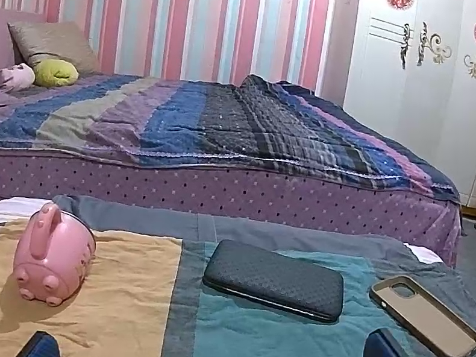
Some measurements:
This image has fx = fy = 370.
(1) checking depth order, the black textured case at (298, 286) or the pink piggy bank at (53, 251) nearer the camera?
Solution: The pink piggy bank is nearer the lens.
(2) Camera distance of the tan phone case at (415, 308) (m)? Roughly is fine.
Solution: Looks like 0.39 m.
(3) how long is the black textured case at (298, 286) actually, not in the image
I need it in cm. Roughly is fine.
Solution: Around 15 cm, longest side.
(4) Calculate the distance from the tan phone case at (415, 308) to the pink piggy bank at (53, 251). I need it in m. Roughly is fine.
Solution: Approximately 0.40 m.
